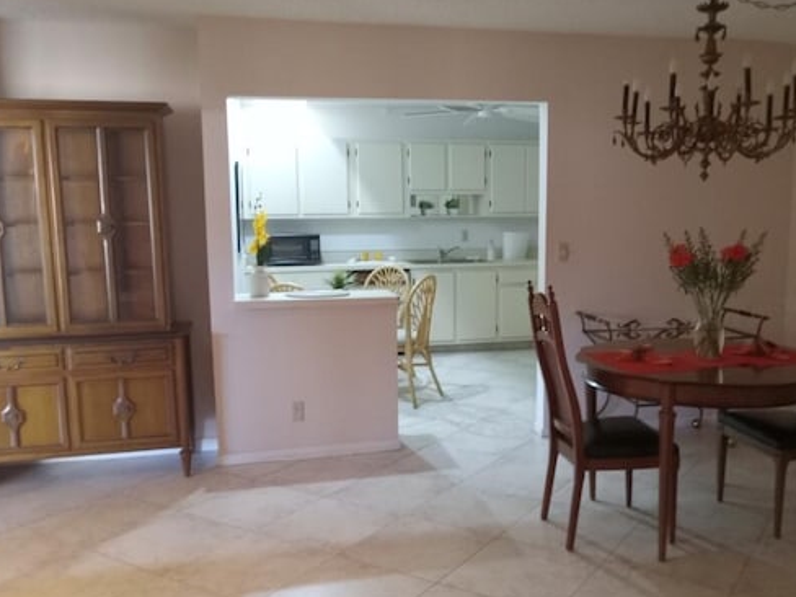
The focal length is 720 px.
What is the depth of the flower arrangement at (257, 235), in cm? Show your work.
Opposite edges: (262, 199), (253, 264)
True span ≈ 36.7 cm
Apparent span = √((262 - 253)² + (264 - 199)²) = 66 px
Distance = focal length · true span / apparent span = 720 · 36.7 / 66 = 400.4 cm
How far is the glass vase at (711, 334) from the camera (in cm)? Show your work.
Opposite edges: (709, 305), (709, 356)
True span ≈ 22.1 cm
Apparent span = 356 - 305 = 51 px
Distance = focal length · true span / apparent span = 720 · 22.1 / 51 = 312.0 cm
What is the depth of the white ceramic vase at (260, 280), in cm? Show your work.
Opposite edges: (259, 266), (259, 298)
True span ≈ 18.2 cm
Apparent span = 298 - 266 = 32 px
Distance = focal length · true span / apparent span = 720 · 18.2 / 32 = 409.5 cm
